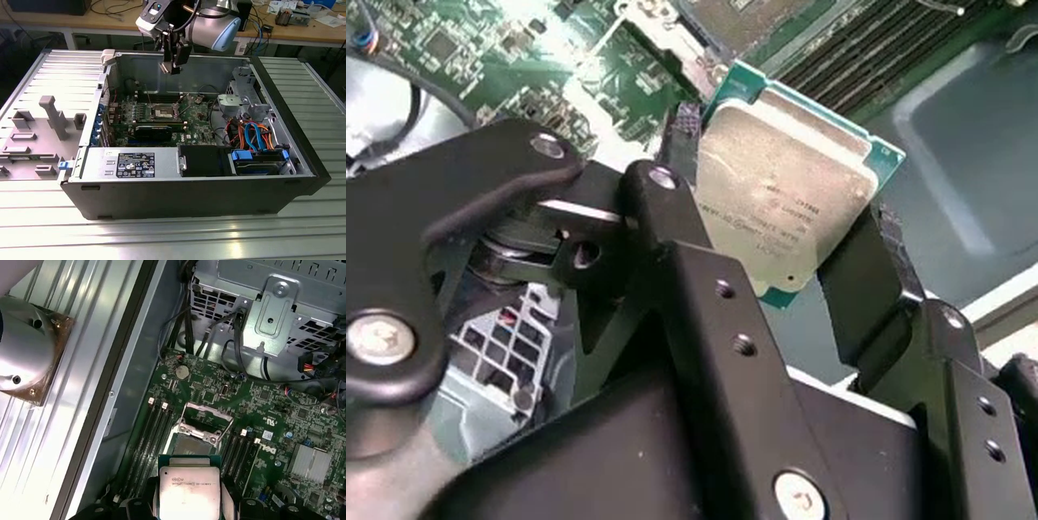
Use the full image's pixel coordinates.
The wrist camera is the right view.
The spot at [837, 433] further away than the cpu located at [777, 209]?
No
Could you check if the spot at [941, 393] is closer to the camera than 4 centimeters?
No
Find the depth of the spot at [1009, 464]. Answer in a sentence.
The spot at [1009, 464] has a depth from the camera of 8.6 centimeters.
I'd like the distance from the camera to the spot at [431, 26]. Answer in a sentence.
The photo places the spot at [431, 26] at a depth of 28.5 centimeters.
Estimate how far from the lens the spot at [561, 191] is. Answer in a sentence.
The camera is separated from the spot at [561, 191] by 10.7 centimeters.
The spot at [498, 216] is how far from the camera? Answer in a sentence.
Relative to the camera, the spot at [498, 216] sits at a depth of 9.4 centimeters.
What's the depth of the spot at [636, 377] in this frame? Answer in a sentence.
The camera sees the spot at [636, 377] at a depth of 8.0 centimeters.
